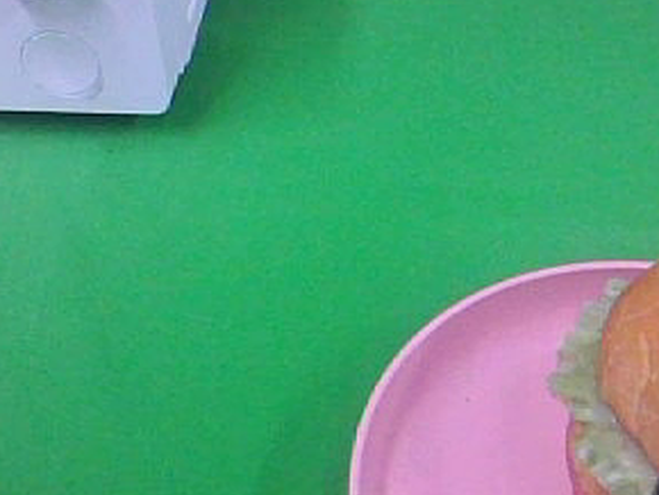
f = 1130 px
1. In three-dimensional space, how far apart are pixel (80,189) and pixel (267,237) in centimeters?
9.1
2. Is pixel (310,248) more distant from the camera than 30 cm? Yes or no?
Yes
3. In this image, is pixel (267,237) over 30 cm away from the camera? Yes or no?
Yes
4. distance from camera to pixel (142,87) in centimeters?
51.4
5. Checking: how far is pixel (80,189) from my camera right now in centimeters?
51.2
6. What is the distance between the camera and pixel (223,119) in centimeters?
54.1
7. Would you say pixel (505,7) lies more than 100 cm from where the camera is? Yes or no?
No
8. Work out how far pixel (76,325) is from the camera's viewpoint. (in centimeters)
45.7
